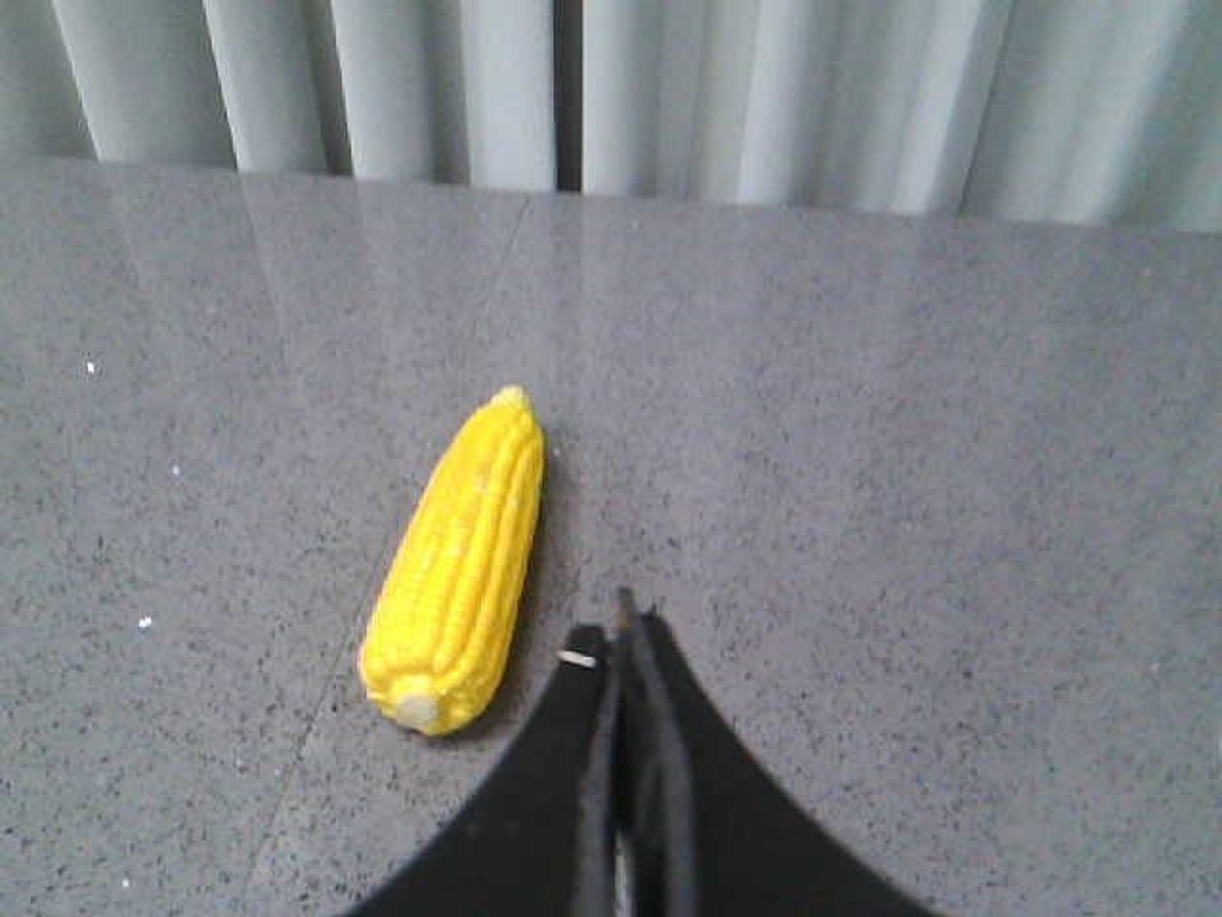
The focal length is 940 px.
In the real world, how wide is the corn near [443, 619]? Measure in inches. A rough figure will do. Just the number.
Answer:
2
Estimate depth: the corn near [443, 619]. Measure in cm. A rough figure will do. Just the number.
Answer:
31
